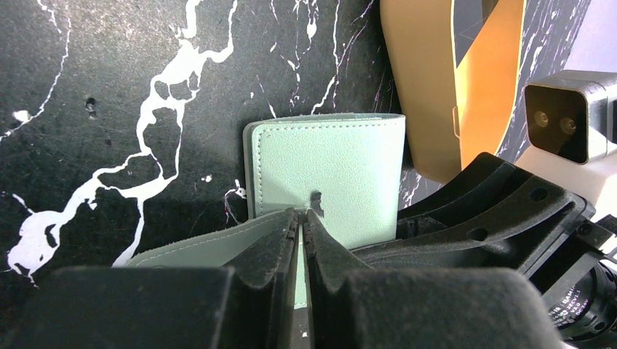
Operator: what is distance of pixel (233, 169) to the camera
Reply in plain English.
Robot: From the viewpoint of this photo, pixel (233, 169) is 137 millimeters away.
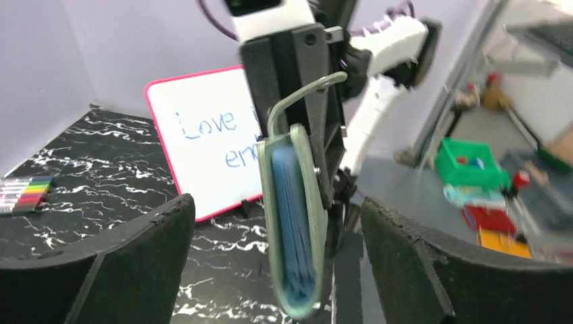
Operator: what is distance of pixel (197, 122) to the camera
Reply in plain English.
Robot: From the viewpoint of this photo, pixel (197, 122) is 617 millimeters away.
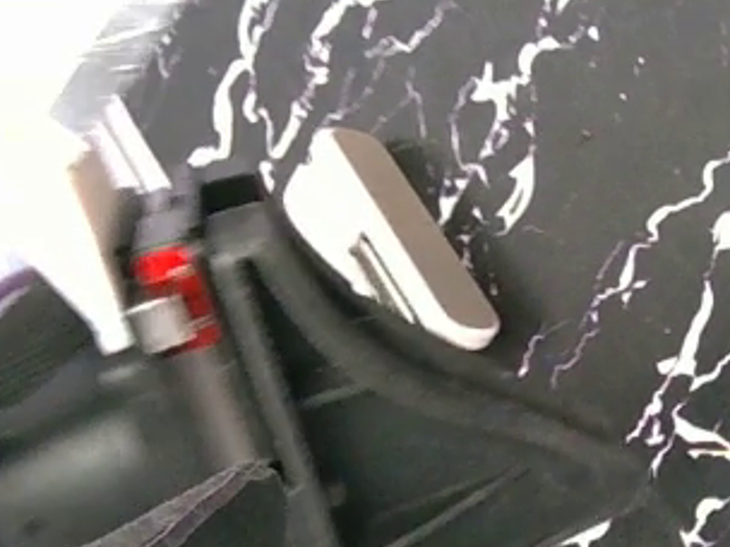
Operator: what is distance of pixel (356, 409) to the camera
Reply in plain English.
Robot: From the viewpoint of this photo, pixel (356, 409) is 218 millimeters away.
